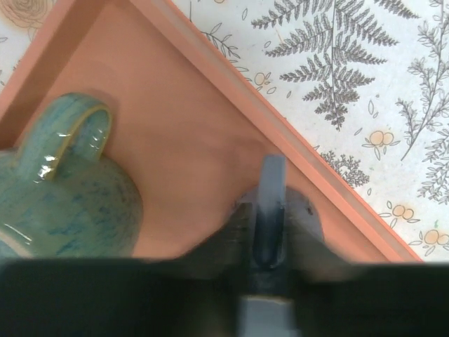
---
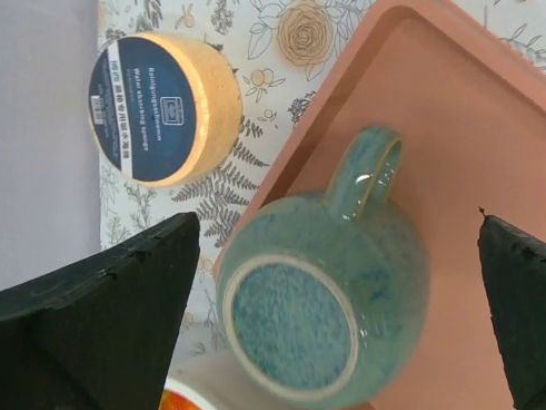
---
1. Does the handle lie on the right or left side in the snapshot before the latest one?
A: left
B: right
A
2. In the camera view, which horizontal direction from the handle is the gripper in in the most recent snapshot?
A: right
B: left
B
